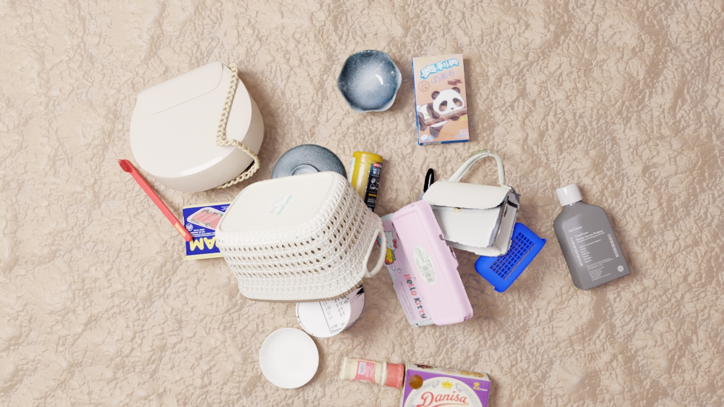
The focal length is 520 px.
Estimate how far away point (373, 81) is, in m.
0.870
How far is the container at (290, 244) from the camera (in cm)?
79.9
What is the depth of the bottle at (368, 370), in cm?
89.3
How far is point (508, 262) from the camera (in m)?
0.834
